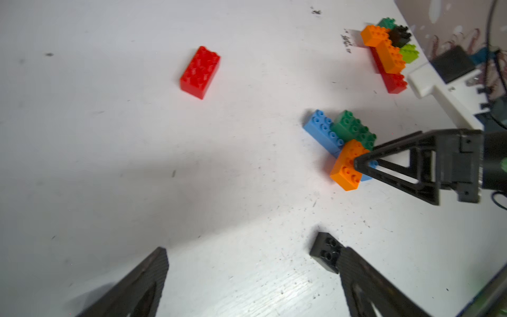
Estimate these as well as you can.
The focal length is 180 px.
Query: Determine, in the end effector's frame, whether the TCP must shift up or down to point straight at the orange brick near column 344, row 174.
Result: down
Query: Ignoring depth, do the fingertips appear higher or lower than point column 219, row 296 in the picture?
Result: higher
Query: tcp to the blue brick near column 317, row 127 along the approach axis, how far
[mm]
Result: 195 millimeters
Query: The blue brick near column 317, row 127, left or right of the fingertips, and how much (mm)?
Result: right: 99 millimeters
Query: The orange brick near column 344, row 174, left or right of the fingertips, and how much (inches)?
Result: right: 4.7 inches
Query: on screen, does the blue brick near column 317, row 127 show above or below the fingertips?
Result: above
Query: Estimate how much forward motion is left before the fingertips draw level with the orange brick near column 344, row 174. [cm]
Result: 13.5 centimeters
